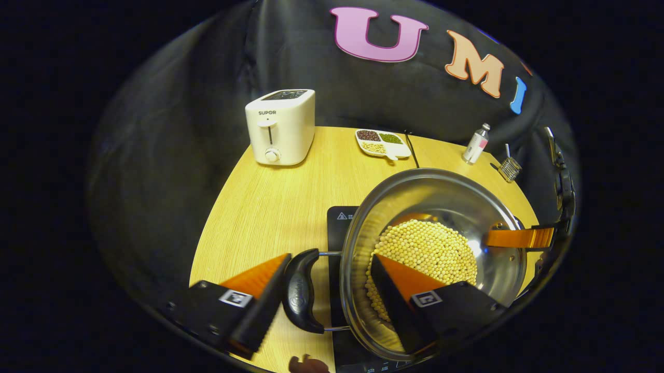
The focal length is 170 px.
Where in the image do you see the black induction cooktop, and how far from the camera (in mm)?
[340, 217], 235 mm

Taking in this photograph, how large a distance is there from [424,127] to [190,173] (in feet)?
2.691

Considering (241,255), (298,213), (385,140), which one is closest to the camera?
(241,255)

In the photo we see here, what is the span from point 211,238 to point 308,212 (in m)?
0.199

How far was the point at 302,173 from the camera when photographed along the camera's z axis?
1.217 ft

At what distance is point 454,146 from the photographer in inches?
21.77

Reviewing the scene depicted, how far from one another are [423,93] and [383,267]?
0.628 m

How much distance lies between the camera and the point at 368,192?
341mm

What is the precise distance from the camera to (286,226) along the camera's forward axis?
27.3 cm

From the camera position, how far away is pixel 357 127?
0.587 metres

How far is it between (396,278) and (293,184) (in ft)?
0.958

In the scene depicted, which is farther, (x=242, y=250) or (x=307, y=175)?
(x=307, y=175)

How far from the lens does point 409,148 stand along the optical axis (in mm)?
489

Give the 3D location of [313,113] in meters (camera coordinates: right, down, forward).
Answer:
(-0.053, -0.244, 0.408)

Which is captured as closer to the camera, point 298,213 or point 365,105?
point 298,213

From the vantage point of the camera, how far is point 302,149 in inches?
14.39

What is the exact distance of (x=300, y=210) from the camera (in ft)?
0.983

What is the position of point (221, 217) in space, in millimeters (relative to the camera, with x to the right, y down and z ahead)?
(-219, 59, 271)
